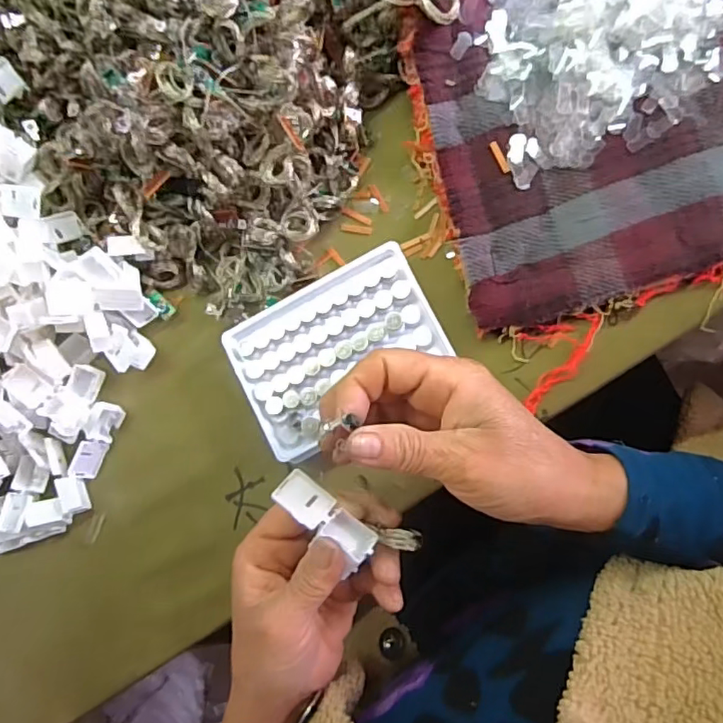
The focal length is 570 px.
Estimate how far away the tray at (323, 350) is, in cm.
36.9
